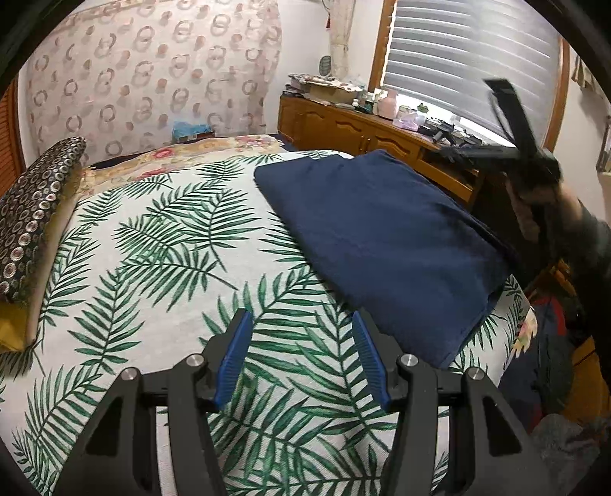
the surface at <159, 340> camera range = 5.6 inches.
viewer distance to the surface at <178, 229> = 9.4 inches.
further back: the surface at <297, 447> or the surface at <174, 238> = The surface at <174, 238>.
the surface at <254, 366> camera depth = 5.7 inches.
